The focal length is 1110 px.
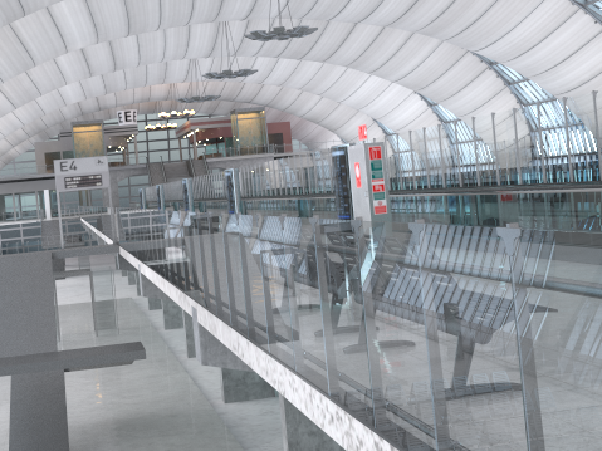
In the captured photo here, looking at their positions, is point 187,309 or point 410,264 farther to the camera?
point 187,309

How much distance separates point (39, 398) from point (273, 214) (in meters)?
8.76

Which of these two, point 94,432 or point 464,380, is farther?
point 94,432

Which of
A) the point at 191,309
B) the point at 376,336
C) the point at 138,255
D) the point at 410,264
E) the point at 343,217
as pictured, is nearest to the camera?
the point at 410,264

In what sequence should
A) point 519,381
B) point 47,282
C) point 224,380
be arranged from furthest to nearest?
point 224,380
point 47,282
point 519,381

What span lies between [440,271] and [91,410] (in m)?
30.8

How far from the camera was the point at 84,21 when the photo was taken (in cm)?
6282

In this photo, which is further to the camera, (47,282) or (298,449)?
(47,282)

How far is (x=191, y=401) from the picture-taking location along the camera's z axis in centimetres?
3384

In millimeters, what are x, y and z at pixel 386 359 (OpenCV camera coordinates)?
(400, 629, 5272)

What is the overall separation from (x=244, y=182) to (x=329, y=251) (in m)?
41.4

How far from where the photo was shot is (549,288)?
3.40 meters

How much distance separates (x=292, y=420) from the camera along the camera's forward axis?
23.8 meters

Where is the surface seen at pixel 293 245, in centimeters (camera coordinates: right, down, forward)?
(-5, 13, 715)

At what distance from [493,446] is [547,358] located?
66 cm

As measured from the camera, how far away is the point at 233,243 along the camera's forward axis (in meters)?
9.73

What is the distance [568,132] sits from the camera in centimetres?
1708

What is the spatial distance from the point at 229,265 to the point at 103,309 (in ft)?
141

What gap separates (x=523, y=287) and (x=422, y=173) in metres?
20.6

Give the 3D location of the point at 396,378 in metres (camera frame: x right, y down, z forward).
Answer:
(0.44, 0.70, 5.14)

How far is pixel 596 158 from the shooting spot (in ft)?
53.5

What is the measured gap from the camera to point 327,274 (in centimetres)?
630

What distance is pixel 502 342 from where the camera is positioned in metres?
3.83
